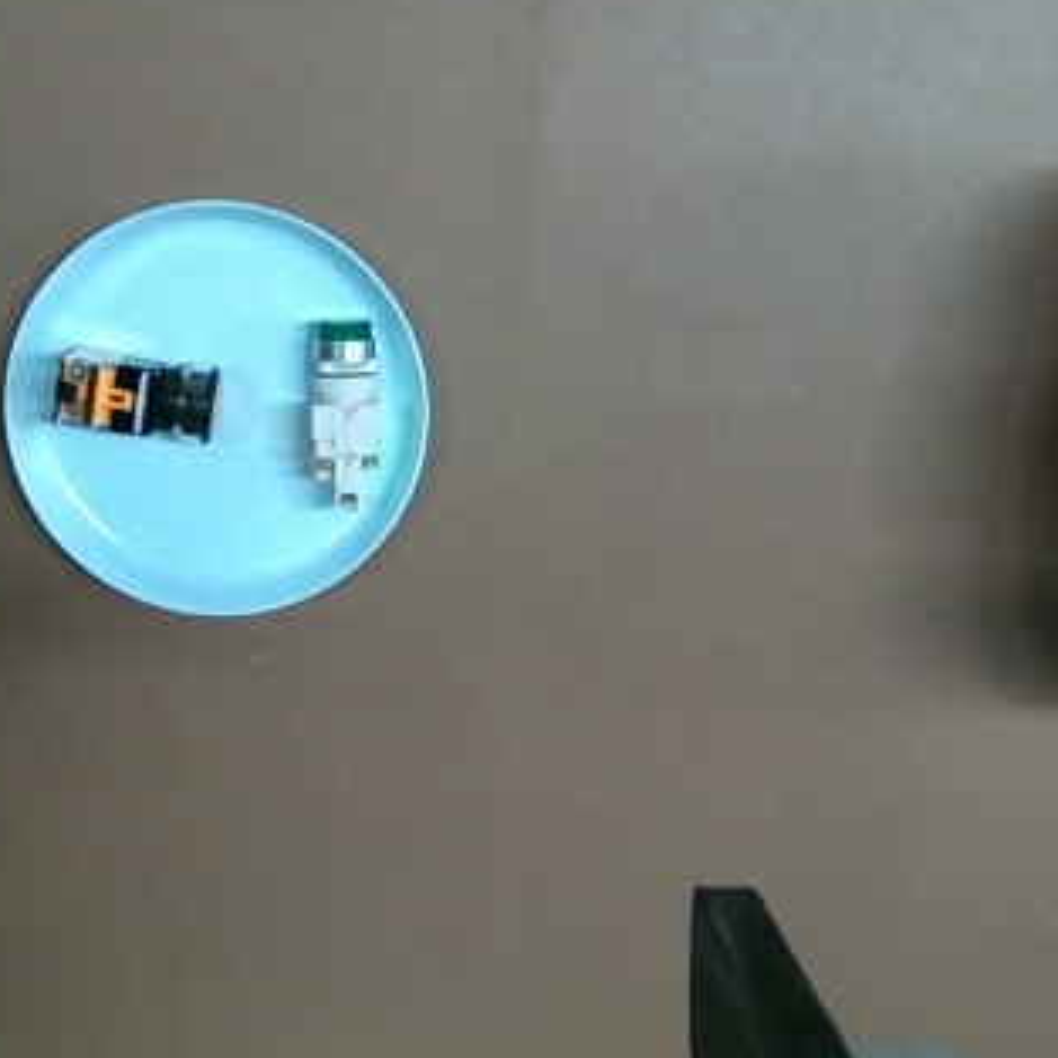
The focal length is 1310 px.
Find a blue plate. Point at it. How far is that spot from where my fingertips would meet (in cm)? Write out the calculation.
Where the fingertips would meet: at (314, 921), depth ≈ 16.4 cm
Blue plate: at (204, 552), depth ≈ 60.2 cm
Ahead = object depth - fingertip depth = 60.2 - 16.4 = 43.8 cm
Right of the fingertips ≈ -7.8 cm
Down from the fingertips ≈ -0.4 cm
Distance = √(ahead² + right² + down²) = √(43.8² + (-7.8)² + (-0.4)²) = 44.5 cm
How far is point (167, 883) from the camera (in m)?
0.638
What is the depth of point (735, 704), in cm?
62.7
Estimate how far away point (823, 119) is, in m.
0.574
